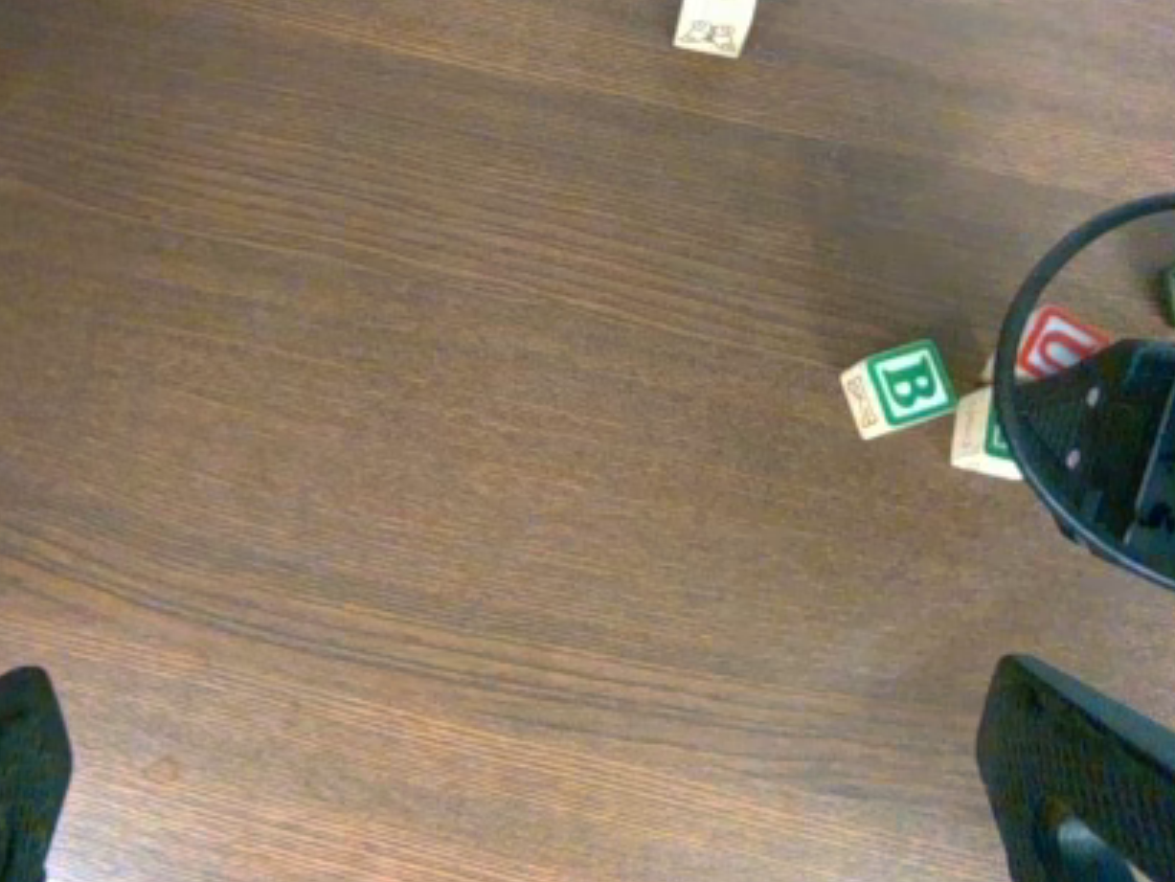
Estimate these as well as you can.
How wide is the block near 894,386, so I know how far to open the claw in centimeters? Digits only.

3.9

